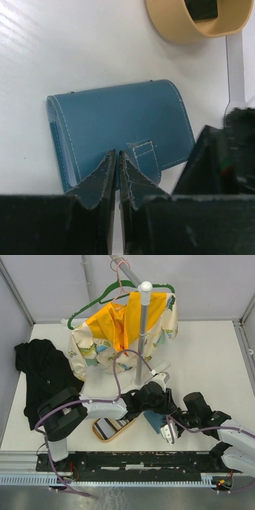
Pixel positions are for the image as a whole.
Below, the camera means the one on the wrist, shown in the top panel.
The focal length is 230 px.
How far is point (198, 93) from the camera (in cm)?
24.9
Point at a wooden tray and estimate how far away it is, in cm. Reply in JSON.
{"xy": [177, 33], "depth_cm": 19.0}
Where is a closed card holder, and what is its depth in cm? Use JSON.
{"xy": [118, 119], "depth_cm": 16.2}
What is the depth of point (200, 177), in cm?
12.8
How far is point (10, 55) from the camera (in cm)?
14.6
